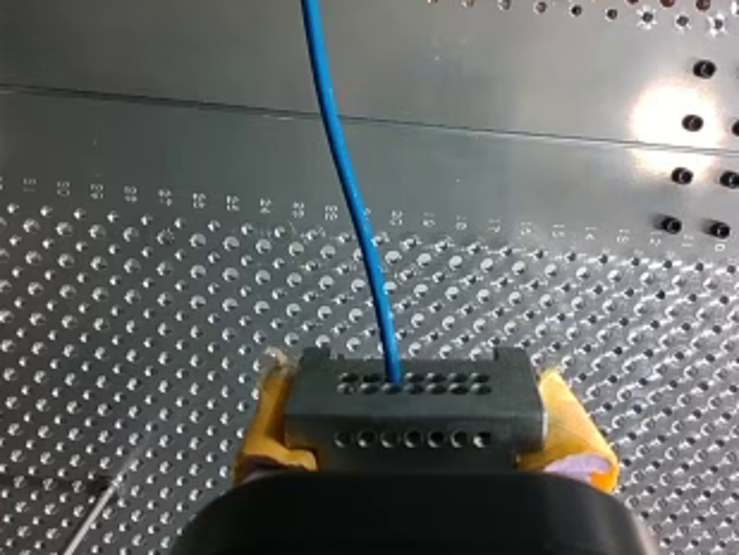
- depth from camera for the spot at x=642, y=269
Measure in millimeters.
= 442
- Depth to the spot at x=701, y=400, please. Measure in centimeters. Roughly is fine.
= 47
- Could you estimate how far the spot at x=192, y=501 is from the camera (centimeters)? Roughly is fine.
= 50
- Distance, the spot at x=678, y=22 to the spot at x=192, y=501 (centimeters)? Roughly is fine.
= 43
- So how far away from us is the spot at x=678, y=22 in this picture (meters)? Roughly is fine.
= 0.40
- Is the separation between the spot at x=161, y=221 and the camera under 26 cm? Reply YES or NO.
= NO
